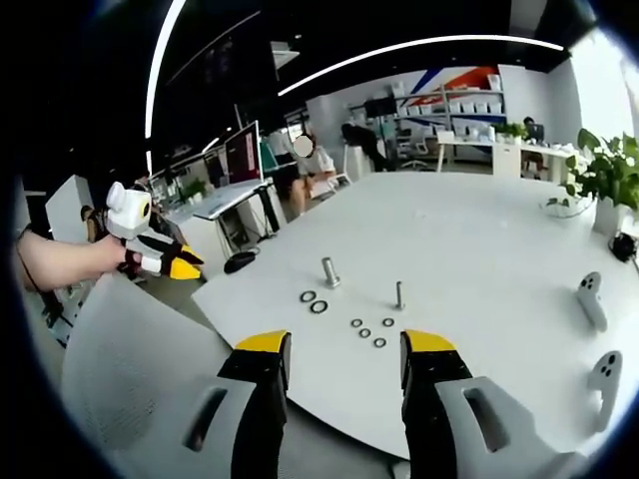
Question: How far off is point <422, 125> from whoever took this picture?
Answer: Close to 468 centimetres.

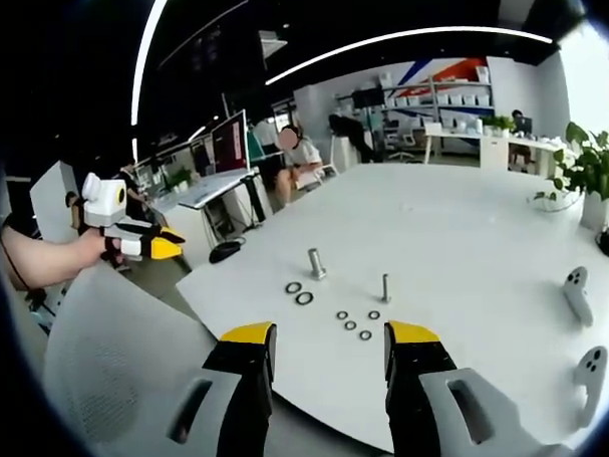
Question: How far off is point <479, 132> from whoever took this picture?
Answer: Close to 204 centimetres.

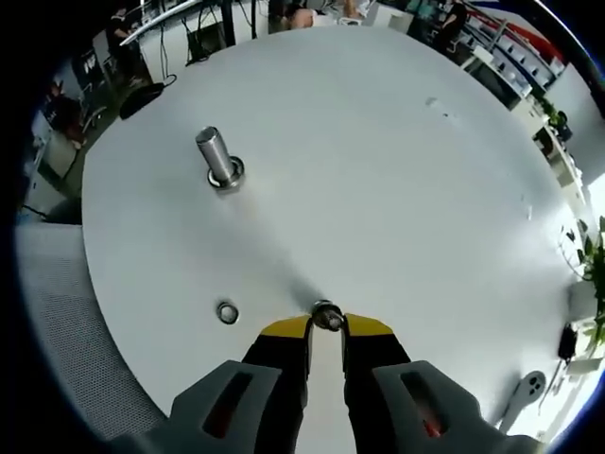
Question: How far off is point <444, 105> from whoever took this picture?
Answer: Close to 28 centimetres.

